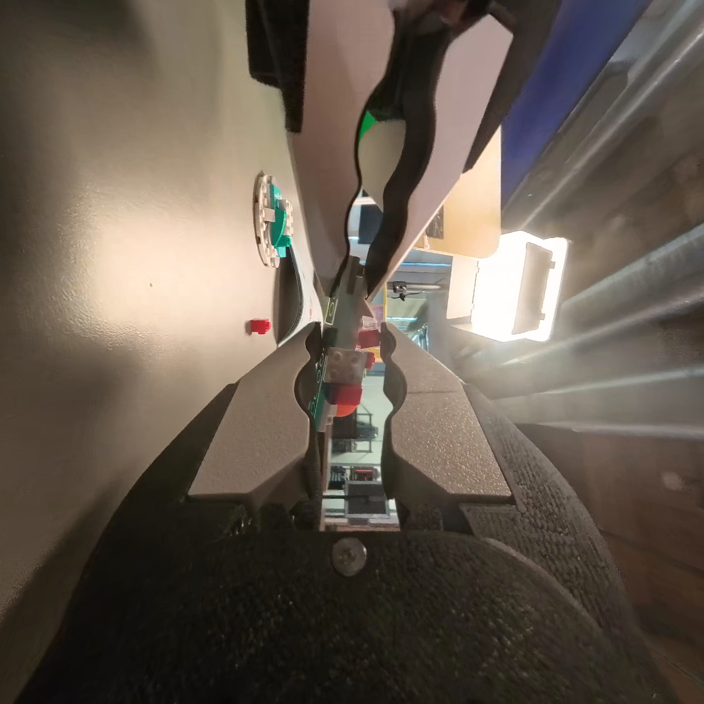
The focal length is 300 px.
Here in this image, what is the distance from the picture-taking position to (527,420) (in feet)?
10.629

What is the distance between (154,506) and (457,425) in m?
0.073

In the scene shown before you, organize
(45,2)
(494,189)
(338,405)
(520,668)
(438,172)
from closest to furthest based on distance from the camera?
(520,668) → (45,2) → (438,172) → (338,405) → (494,189)

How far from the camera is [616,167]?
2.557 m

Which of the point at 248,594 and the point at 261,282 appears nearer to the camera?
the point at 248,594

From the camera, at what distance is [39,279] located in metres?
0.059

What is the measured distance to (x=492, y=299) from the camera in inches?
26.32

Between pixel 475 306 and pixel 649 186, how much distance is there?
2747 mm

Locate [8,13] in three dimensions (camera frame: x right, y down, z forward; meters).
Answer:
(-0.061, -0.061, 0.053)

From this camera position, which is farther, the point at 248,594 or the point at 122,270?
the point at 122,270

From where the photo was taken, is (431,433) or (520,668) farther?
(431,433)

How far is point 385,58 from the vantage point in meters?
0.088

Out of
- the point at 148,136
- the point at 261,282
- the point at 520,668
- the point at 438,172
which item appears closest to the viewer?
the point at 520,668

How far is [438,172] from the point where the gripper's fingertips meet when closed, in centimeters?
7.6

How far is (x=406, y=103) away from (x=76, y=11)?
0.300 ft

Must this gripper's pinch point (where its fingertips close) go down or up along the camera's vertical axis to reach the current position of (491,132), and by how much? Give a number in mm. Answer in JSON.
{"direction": "up", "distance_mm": 68}

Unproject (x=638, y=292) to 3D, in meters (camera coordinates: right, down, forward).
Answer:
(1.887, -0.389, 1.943)

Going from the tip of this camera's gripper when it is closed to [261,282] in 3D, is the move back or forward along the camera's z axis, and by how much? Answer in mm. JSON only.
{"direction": "forward", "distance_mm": 62}

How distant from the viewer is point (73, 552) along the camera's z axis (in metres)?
0.068

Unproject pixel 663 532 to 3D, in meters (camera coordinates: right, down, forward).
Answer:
(2.494, 1.447, 2.362)

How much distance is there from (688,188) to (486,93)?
3.211 m

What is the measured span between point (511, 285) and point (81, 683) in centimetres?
68.2

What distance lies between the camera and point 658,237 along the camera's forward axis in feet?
7.610

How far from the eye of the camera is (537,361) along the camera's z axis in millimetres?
3288

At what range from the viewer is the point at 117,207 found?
0.079 meters

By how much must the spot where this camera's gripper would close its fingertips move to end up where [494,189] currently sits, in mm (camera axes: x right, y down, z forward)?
(294, -321, 454)
